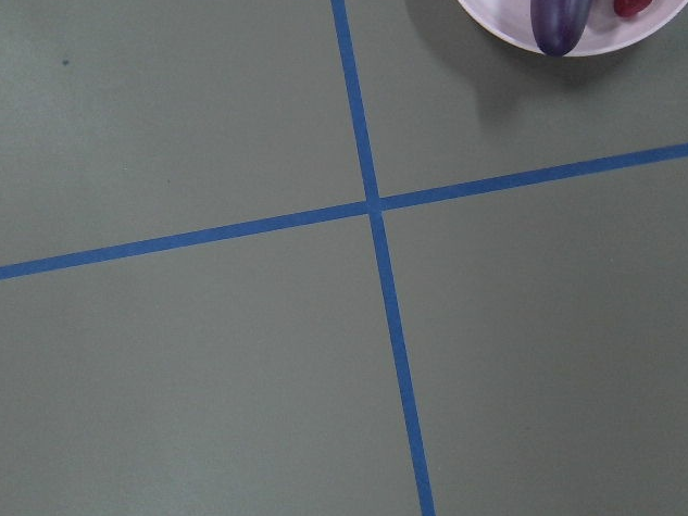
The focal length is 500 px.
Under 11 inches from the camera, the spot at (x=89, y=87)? No
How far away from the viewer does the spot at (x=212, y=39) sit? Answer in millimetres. The spot at (x=212, y=39) appears at a camera distance of 396 millimetres.
